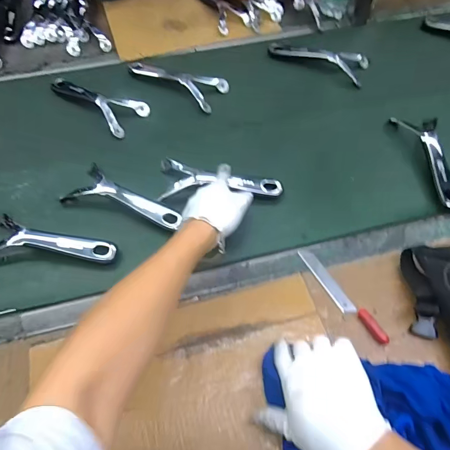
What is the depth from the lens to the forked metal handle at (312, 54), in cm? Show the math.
Opposite edges: (268, 50), (360, 84)
Physical size parallel to the image plane ≈ 20.0 cm
Size in pixels = √((360 − 268)² + (84 − 50)²) = 98 px
Focal length ≈ 360 px
Distance from the camera = focal length × physical size / size in pixels = 360 × 20.0 / 98 = 73.5 cm
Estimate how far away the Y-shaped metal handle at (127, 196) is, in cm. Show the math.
Opposite edges: (61, 197), (178, 227)
Physical size parallel to the image plane ≈ 18.4 cm
Size in pixels = √((178 − 61)² + (227 − 197)²) = 121 px
Distance from the camera = focal length × physical size / size in pixels = 360 × 18.4 / 121 = 54.7 cm
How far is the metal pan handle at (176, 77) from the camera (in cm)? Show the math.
Opposite edges: (128, 71), (229, 90)
Physical size parallel to the image plane ≈ 19.8 cm
Size in pixels = √((229 − 128)² + (90 − 71)²) = 103 px
Distance from the camera = focal length × physical size / size in pixels = 360 × 19.8 / 103 = 69.2 cm
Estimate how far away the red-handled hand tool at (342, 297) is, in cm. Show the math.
Opposite edges: (297, 250), (386, 344)
Physical size parallel to the image plane ≈ 17.4 cm
Size in pixels = √((386 − 297)² + (344 − 250)²) = 129 px
Distance from the camera = focal length × physical size / size in pixels = 360 × 17.4 / 129 = 48.6 cm
